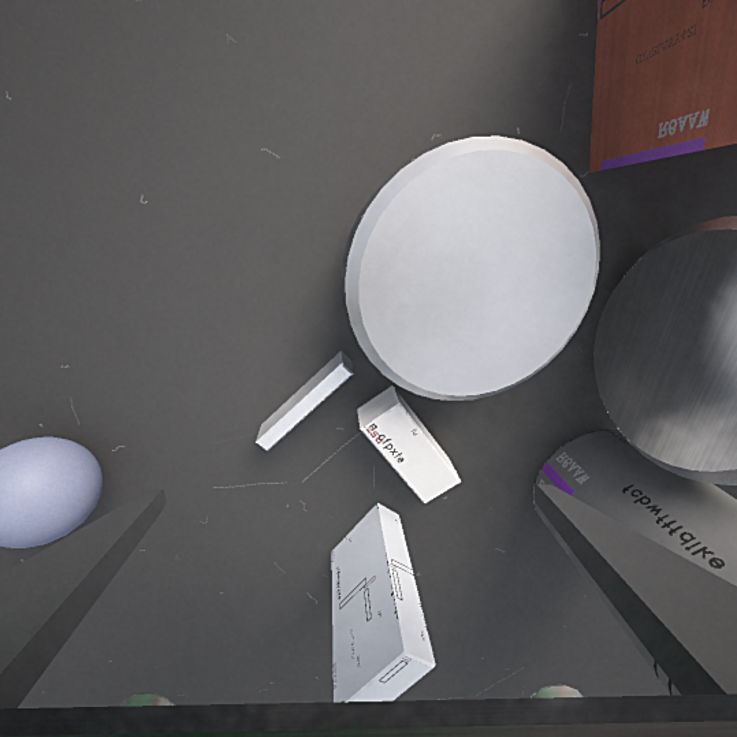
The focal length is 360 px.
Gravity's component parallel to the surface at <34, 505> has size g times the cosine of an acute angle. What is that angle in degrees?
51

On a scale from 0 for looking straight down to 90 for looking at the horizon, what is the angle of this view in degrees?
23

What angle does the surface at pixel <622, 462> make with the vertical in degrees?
0

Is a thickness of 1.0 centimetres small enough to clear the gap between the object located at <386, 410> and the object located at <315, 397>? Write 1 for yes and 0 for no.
1

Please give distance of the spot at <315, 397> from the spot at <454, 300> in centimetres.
6.6

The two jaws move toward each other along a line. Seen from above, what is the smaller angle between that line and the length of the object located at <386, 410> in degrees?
54

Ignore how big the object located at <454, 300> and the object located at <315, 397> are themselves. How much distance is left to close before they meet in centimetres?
1.1

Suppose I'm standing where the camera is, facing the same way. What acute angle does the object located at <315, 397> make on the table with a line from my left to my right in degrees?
43

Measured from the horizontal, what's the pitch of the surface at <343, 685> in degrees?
90

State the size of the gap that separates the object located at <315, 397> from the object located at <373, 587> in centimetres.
6.8

